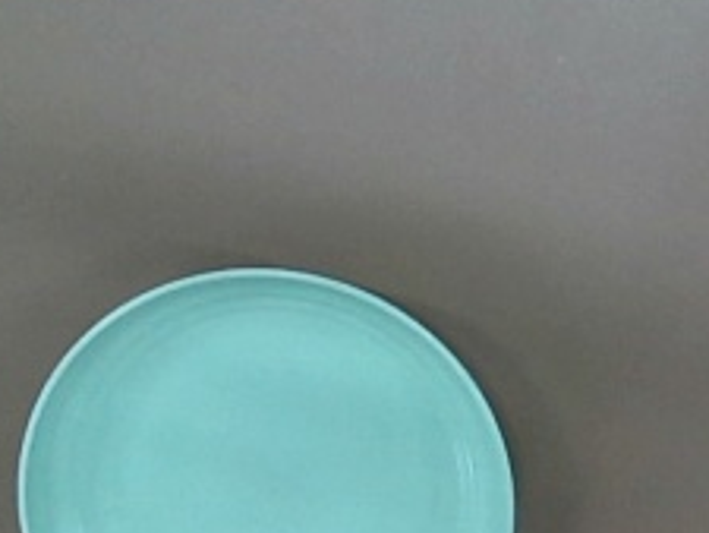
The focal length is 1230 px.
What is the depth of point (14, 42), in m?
0.47
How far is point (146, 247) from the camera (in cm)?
48.7
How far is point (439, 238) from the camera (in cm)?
48.6
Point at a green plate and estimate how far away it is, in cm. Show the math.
Pixel: (263, 493)
Edge pixels: (20, 499), (512, 499)
Size in the image = 512 − 20 = 492 px
Real size ≈ 19.6 cm
Distance = focal length × real size / size in the image = 1230 × 19.6 / 492 = 49.0 cm
